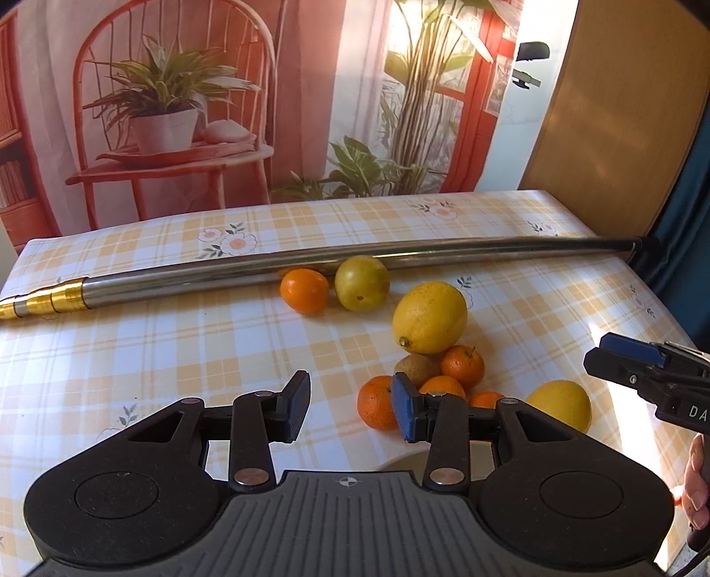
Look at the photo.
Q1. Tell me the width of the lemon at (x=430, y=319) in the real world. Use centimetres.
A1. 5.6 centimetres

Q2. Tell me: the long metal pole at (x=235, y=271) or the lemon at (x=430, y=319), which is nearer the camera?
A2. the lemon

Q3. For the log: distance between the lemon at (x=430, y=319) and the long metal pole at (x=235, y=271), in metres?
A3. 0.163 metres

